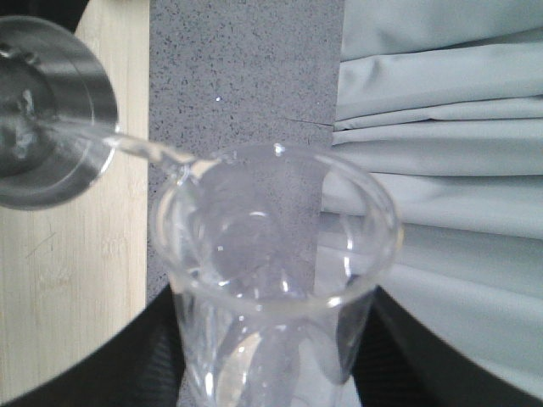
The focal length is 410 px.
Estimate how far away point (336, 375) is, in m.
0.087
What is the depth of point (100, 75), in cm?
11.9
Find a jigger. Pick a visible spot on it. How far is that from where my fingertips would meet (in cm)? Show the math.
Where the fingertips would meet: at (277, 307), depth: about 11.7 cm
Jigger: at (41, 109), depth: about 12.5 cm
Forward = object depth - fingertip depth = 12.5 - 11.7 = 0.8 cm
Right of the fingertips: about -7.0 cm
Down from the fingertips: about -5.7 cm
Straight-line distance = sqrt(forward^2 + right^2 + down^2) = sqrt(0.8^2 + (-7.0)^2 + (-5.7)^2) = 9.1 cm
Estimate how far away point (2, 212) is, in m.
0.221
